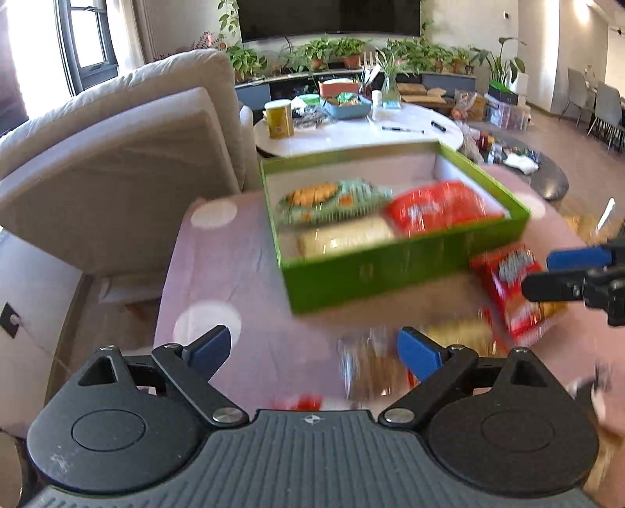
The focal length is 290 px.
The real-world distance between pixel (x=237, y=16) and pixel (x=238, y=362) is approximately 247.6 centimeters.
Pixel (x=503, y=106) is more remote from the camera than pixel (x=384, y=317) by 167.3 centimeters.
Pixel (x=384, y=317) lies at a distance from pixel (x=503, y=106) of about 274.9 centimeters.
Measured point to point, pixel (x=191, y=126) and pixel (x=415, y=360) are 41.7 centimeters apart.
